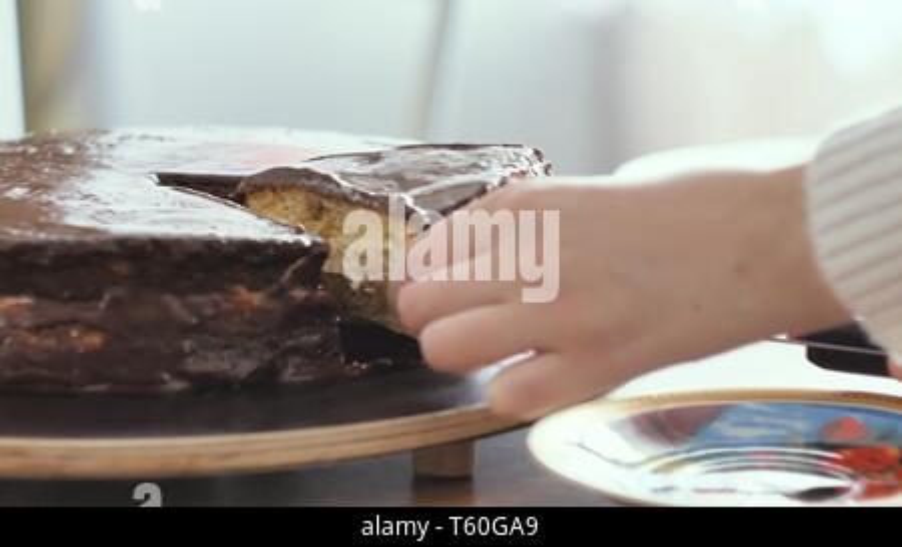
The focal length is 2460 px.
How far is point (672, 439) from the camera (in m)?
0.832
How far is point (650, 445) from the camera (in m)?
0.825
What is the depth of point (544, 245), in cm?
72.5
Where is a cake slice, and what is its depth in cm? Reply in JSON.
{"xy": [375, 193], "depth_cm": 92.2}
